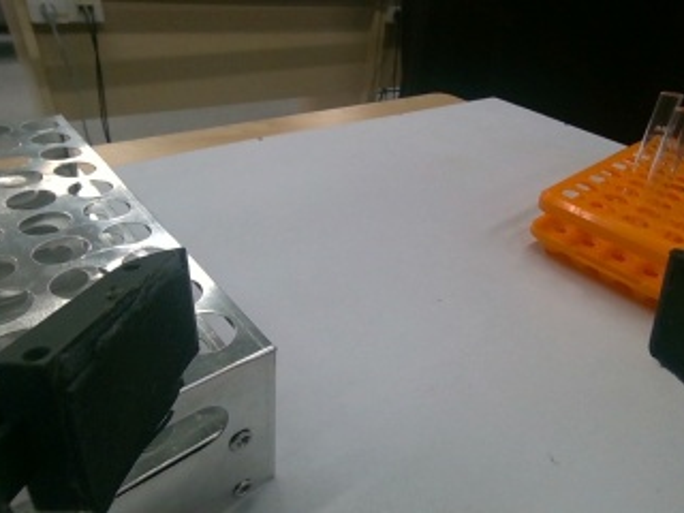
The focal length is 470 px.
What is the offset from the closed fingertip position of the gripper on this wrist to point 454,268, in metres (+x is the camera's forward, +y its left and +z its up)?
(0.207, -0.061, -0.006)

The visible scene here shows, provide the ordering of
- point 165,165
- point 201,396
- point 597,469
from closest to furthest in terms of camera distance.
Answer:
point 201,396
point 597,469
point 165,165

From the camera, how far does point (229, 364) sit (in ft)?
0.470

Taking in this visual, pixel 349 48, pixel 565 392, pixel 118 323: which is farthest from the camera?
pixel 349 48

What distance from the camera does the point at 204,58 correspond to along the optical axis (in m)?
1.542

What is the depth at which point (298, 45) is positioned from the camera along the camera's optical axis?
169.4cm

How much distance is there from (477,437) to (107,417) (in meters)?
0.182

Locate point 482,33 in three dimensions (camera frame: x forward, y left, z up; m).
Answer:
(1.407, -0.436, 0.694)

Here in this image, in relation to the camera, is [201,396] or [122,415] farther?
[201,396]

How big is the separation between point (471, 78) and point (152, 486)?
1.560 meters

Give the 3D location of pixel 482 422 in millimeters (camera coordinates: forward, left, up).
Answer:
(215, -66, -78)

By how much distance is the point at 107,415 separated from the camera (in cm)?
6.5

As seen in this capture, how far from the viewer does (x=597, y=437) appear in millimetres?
212

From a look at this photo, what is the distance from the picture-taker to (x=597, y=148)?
0.535 m

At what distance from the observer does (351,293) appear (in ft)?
0.948

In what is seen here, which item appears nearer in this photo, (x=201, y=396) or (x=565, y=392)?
(x=201, y=396)

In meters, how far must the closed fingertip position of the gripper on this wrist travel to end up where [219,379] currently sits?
0.071

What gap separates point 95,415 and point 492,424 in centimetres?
19.3

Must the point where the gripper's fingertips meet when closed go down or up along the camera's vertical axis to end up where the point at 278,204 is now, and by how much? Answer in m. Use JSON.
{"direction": "up", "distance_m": 0.044}

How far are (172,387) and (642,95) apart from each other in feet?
4.149

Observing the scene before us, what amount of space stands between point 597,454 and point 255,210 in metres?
0.275

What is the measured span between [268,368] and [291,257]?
167 mm

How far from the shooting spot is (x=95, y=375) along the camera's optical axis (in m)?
0.063

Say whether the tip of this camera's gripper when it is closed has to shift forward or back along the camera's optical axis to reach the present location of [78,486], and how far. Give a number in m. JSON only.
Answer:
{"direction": "back", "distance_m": 0.050}

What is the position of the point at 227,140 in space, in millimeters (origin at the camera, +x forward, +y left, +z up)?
(531, 127, 131)

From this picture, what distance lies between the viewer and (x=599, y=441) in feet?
0.687

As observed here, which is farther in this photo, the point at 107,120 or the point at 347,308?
the point at 107,120
